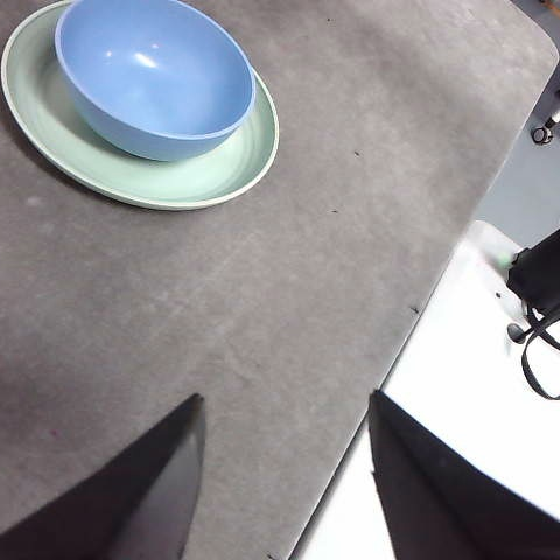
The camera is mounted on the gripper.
<question>How far is the green plate at (208, 180) beyond where the jaws currently end, along the gripper axis in centimeters? Just the number.</question>
<answer>30</answer>
<question>Along the tool's pointing axis, how far past the tip is the blue bowl at (161, 82) in centimeters? Just the number.</question>
<answer>35</answer>
<question>how far sideways is the blue bowl at (161, 82) from the tool tip
Use centimeters.</question>
<answer>10 to the left</answer>
<question>In the hand cam, gripper up or down to aim squarely at the blue bowl at (161, 82)?</question>
<answer>up</answer>
<question>Does the green plate at (208, 180) lie left or right of the jaws?</question>
<answer>left</answer>
